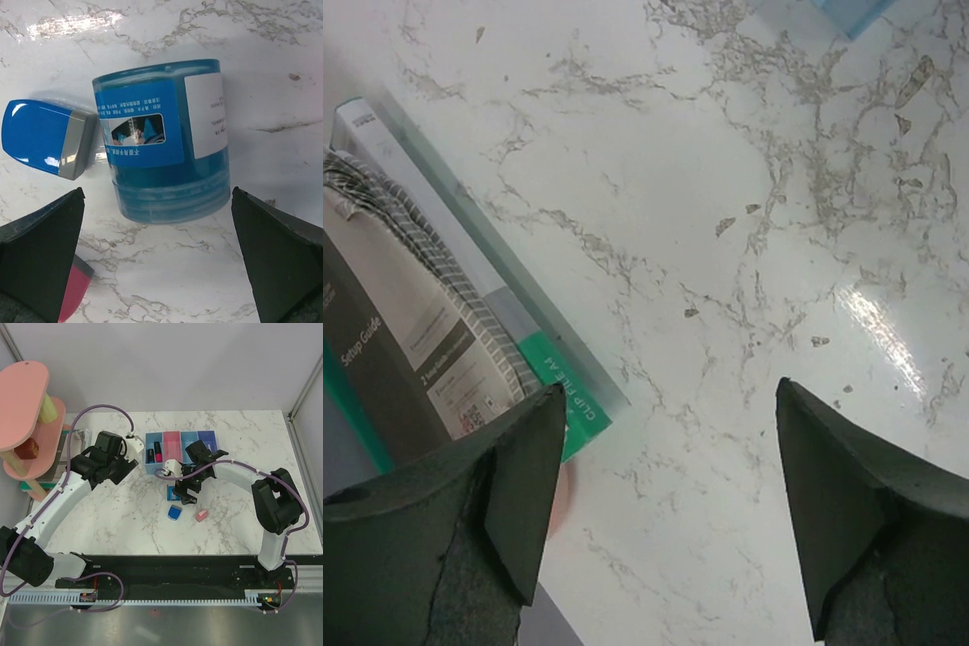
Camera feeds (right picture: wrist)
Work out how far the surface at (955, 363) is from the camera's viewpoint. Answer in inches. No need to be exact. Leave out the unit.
11
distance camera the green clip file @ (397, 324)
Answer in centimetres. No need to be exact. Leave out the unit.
42
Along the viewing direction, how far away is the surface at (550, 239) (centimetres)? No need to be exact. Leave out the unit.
39
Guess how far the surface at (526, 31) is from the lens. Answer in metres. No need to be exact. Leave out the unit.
0.36
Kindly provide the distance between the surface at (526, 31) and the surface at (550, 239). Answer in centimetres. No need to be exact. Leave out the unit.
14
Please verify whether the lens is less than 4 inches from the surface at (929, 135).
No
